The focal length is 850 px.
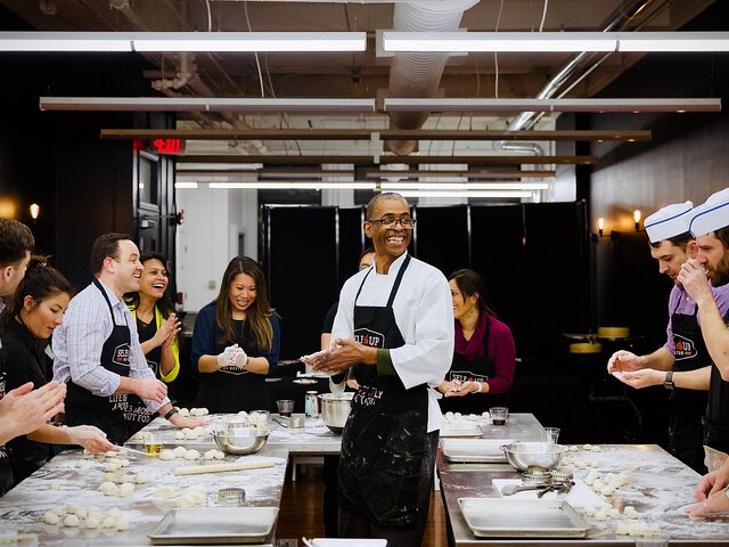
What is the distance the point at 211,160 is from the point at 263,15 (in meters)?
2.94

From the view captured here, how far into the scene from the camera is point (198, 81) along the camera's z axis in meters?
9.34

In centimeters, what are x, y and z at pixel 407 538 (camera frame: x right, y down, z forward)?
(15, 93, 297)

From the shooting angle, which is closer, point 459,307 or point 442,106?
point 459,307

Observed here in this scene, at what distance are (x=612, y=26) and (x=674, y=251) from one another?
3.92m

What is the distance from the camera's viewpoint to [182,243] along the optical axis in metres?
15.5

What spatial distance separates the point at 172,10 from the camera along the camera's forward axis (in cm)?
800

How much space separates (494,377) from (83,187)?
5.84 meters

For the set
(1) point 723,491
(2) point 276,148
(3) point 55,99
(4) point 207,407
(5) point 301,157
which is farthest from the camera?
(2) point 276,148

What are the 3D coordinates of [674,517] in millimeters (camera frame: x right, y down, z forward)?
(912, 718, 2485)

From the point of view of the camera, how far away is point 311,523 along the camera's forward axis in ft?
18.0

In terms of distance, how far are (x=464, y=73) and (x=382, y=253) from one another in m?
8.03

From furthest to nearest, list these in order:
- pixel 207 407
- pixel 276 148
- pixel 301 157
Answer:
pixel 276 148, pixel 301 157, pixel 207 407

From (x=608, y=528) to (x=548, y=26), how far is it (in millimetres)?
6928

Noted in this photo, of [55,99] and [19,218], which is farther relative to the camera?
[19,218]

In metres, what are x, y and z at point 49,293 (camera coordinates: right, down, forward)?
(-1.29, 0.08, 3.50)

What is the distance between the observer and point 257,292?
15.5 ft

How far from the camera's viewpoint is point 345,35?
4.51 metres

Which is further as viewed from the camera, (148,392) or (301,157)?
(301,157)

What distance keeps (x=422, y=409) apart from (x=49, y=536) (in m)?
1.29

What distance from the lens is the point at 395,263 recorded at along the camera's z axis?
316cm

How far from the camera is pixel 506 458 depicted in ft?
10.5

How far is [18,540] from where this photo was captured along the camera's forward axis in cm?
231
